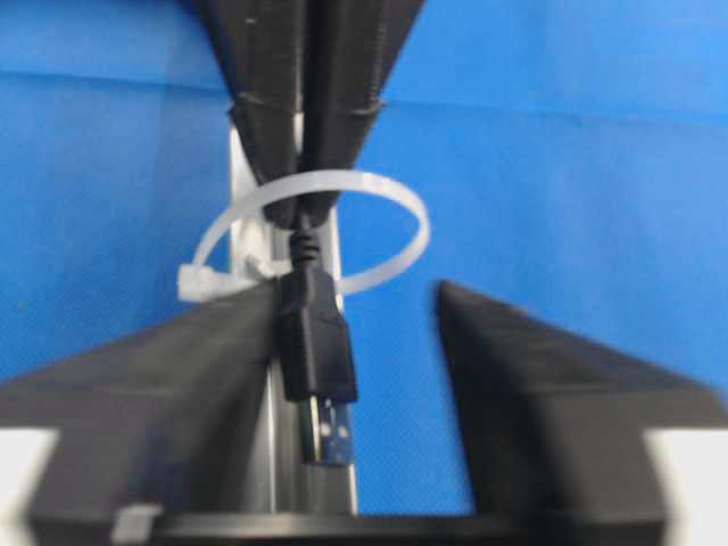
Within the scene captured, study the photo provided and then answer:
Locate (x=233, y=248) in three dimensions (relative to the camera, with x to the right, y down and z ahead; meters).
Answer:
(-0.030, -0.005, 0.187)

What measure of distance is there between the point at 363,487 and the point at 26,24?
199 mm

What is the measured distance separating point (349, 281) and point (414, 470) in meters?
0.057

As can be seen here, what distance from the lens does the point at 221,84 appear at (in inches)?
10.00

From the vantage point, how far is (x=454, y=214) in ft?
0.785

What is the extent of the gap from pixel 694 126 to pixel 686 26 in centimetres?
5.6

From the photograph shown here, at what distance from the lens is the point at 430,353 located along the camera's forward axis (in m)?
0.214

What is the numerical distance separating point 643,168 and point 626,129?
1.8 cm

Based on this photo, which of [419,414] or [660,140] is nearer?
[419,414]

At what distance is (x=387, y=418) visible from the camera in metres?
0.202

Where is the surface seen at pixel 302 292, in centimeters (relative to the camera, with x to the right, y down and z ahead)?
(-1.1, 0.5, 16.1)

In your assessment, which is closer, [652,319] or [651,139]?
[652,319]

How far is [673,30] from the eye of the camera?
0.984 feet

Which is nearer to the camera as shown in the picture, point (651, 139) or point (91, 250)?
point (91, 250)

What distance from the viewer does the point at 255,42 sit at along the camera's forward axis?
0.133 metres

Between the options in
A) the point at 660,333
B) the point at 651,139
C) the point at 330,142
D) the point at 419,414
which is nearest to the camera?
the point at 330,142

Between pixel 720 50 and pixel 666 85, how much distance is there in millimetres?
38

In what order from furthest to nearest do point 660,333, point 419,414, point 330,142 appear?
point 660,333
point 419,414
point 330,142

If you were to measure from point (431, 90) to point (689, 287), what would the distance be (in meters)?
0.112

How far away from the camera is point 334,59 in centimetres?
14.1

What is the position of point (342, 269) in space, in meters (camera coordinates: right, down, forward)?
(-0.002, 0.000, 0.224)

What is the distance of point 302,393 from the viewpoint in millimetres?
149

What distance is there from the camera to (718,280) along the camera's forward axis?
240 millimetres
